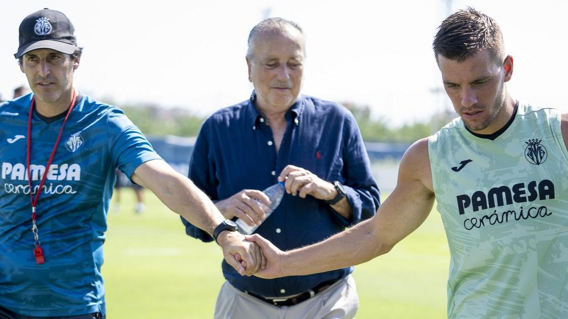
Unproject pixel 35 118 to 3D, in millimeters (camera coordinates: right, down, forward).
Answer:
(-1465, -239, 4498)

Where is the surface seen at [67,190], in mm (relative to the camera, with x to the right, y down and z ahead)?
(-1232, 179, 4339)

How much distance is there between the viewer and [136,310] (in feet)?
32.1

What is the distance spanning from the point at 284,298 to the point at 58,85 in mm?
1905

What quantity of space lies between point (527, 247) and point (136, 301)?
7.86m

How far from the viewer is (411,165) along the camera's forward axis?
373 centimetres

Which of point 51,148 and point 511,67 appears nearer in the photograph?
point 511,67

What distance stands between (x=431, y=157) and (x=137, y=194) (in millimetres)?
24423

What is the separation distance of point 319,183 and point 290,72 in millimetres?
787

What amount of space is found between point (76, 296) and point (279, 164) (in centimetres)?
152

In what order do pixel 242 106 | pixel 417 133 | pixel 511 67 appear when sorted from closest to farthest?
1. pixel 511 67
2. pixel 242 106
3. pixel 417 133

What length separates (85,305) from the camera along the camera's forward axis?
4333mm

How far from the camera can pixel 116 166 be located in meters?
4.46

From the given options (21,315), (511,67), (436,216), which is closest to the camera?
(511,67)

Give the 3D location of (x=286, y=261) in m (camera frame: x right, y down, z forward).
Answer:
(0.01, 0.58, 4.33)

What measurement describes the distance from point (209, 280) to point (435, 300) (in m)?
3.78

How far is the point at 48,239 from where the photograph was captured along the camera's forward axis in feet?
14.1

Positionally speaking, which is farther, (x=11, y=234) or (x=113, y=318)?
(x=113, y=318)

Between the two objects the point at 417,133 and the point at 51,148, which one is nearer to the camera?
the point at 51,148

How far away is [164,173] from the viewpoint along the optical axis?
14.1 feet

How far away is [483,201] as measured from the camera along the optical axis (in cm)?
347

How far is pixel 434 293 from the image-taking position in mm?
11047

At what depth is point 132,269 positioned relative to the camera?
43.8 ft
